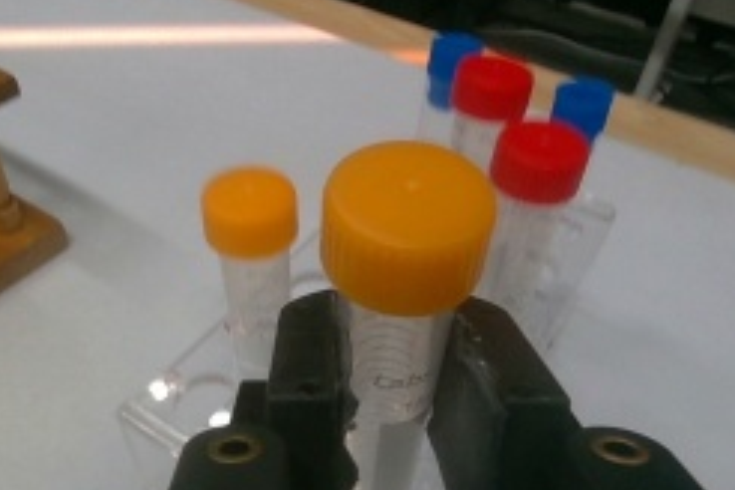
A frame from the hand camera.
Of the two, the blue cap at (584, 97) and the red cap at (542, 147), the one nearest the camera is the red cap.
